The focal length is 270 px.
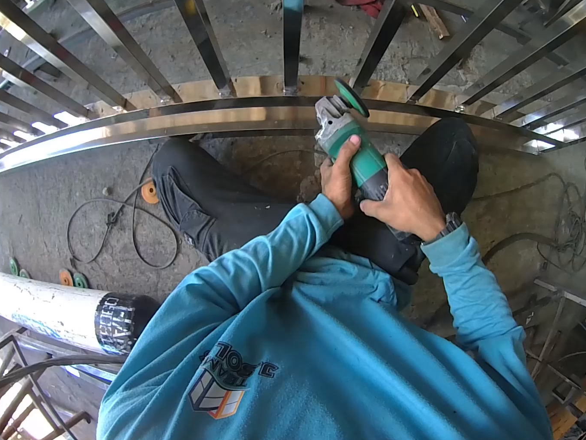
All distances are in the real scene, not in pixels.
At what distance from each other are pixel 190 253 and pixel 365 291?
581 millimetres

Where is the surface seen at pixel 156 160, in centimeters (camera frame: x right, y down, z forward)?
(-33.5, -14.3, 57.6)

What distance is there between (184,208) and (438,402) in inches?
20.67

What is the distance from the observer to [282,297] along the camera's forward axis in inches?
16.15

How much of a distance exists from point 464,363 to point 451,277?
0.134 metres

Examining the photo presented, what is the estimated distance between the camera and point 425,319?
0.804m

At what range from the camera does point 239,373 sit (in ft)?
0.749

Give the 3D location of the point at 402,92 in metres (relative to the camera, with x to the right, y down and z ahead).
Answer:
(0.224, -0.264, 0.469)

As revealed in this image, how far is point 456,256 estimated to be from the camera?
0.975ft

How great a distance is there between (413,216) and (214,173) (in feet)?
1.323

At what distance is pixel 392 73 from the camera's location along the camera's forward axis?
0.730 m

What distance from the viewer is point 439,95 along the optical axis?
2.129 feet

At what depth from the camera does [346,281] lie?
423mm

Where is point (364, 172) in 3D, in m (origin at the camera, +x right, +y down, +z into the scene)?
(0.108, -0.073, 0.389)

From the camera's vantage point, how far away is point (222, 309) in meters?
0.334

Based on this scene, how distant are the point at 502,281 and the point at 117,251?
1446mm

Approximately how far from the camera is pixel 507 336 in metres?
0.230
